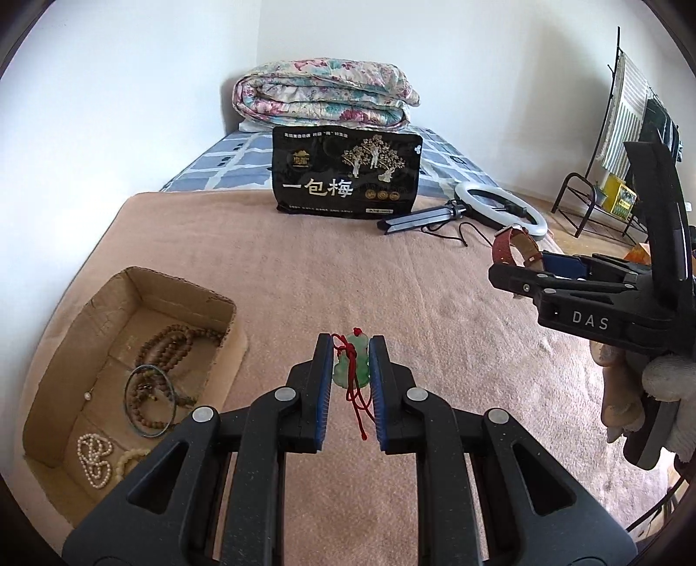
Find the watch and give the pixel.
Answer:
(513, 244)

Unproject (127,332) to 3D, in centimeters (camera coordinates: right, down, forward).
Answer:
(-25.2, 6.6, 22.2)

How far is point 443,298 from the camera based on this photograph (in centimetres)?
33.4

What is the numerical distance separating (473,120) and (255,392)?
179.4cm

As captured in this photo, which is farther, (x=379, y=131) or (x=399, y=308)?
(x=379, y=131)

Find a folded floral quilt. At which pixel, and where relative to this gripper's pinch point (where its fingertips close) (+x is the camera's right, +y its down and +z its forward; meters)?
(326, 96), offset (-0.086, -0.726, 0.745)

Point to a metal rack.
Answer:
(596,199)

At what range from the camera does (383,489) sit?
16.3 centimetres

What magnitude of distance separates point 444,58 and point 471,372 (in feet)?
5.396

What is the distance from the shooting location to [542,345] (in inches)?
11.13

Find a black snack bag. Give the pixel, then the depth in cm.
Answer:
(348, 176), 40.7 cm

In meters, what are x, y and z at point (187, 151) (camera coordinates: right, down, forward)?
(-0.494, -0.376, 0.648)

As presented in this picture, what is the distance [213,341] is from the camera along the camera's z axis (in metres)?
0.239

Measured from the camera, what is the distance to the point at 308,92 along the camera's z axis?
0.856 meters

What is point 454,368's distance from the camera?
0.840ft

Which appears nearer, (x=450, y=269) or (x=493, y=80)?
(x=450, y=269)

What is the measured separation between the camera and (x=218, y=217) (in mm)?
417

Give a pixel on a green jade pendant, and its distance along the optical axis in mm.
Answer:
(350, 365), 111 mm

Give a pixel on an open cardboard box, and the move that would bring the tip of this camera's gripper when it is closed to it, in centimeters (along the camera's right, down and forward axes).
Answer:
[144,285], offset (-22.8, -2.2, 10.5)

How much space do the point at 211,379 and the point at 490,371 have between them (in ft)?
0.896

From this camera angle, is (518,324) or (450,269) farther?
(450,269)

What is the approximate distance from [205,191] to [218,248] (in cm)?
21.0

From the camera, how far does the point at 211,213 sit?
421 millimetres
